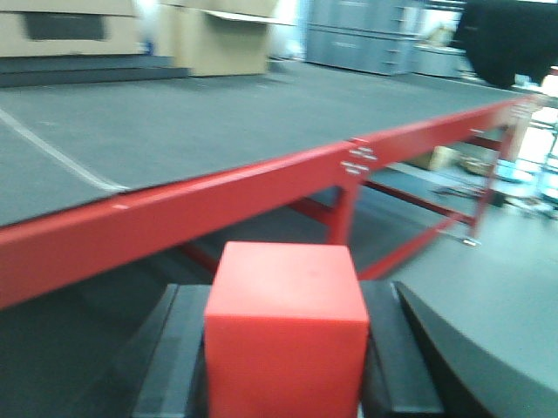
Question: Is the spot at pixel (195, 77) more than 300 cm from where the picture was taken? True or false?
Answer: false

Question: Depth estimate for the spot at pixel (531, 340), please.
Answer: Somewhere near 171 cm.

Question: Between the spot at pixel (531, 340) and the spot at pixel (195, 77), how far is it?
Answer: That's roughly 171 cm.

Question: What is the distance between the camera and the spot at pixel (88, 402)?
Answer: About 7 cm from the camera.

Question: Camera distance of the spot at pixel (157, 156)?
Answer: 93 cm or so.

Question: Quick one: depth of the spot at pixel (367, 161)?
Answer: It's about 101 cm away.

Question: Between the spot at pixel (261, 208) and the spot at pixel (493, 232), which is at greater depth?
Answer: The spot at pixel (493, 232) is the farther one.

